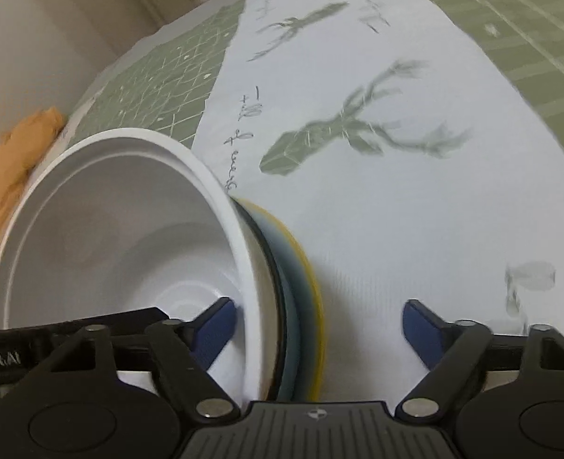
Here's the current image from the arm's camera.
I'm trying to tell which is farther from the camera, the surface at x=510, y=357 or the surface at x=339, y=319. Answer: The surface at x=339, y=319
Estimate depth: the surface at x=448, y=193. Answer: 18.0 centimeters
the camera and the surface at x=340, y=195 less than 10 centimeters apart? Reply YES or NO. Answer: NO
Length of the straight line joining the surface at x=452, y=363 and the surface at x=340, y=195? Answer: 16.0 centimeters
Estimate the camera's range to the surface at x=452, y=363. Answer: 6.9 centimeters
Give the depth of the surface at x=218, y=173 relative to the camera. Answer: 31.0 centimeters
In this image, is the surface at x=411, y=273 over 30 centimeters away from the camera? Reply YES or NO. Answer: NO
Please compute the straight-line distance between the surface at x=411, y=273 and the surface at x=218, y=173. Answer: 20.1 centimeters
